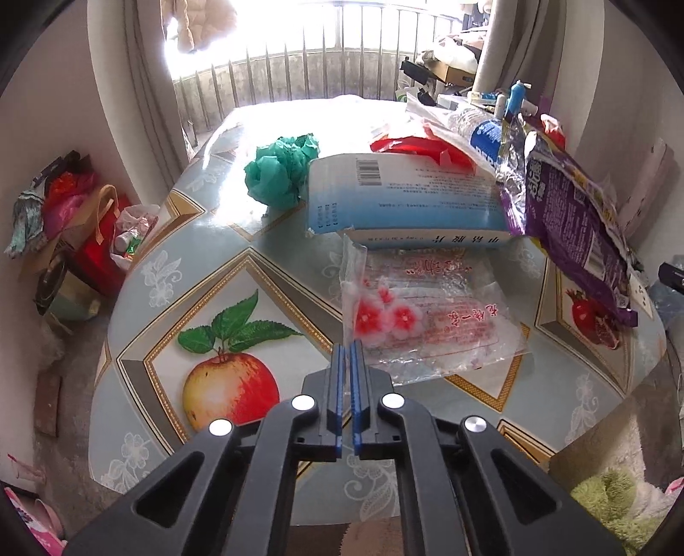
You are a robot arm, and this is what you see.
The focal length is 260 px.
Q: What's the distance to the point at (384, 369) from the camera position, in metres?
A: about 0.132 metres
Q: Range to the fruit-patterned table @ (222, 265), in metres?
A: about 0.177 metres
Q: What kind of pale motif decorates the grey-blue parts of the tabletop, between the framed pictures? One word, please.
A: Floral
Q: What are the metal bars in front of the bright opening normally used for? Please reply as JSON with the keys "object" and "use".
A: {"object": "metal railing", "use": "keeping people from falling"}
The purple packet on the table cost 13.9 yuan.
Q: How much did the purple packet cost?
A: 13.9 yuan
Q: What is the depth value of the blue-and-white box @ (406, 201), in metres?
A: about 0.167 metres
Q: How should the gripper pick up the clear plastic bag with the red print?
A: Pinch an edge gently
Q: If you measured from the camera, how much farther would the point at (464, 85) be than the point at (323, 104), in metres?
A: about 0.625 metres
